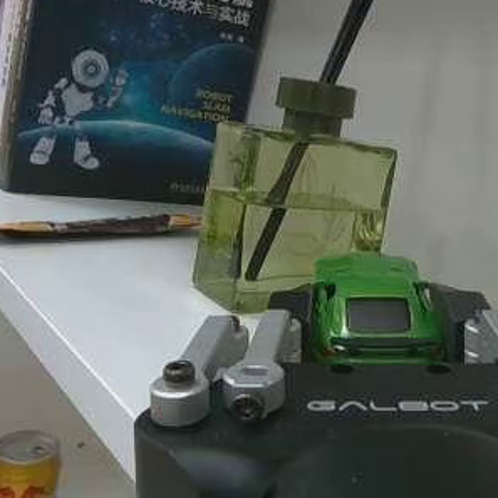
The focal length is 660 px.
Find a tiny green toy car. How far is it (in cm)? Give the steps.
Pixel: (374, 317)
Edge pixels: (312, 308), (433, 308)
Span in pixels = 433 − 312 = 121 px
Real span ≈ 3.6 cm
Depth = focal length × real span / span in pixels = 660 × 3.6 / 121 = 19.6 cm
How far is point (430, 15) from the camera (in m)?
0.448
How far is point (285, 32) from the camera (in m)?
0.573
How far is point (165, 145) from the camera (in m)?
0.577
